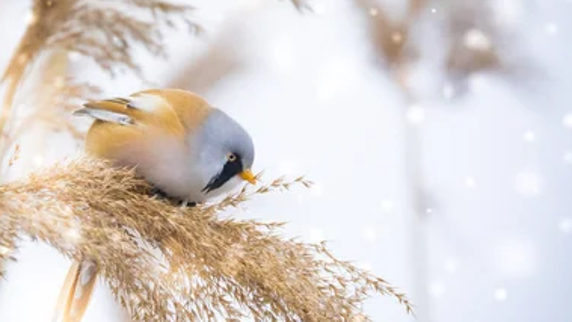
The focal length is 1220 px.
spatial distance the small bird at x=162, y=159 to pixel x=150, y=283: 5.7 centimetres
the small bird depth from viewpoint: 44.1 centimetres
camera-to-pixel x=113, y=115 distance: 45.3 centimetres
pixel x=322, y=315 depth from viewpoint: 39.9 centimetres
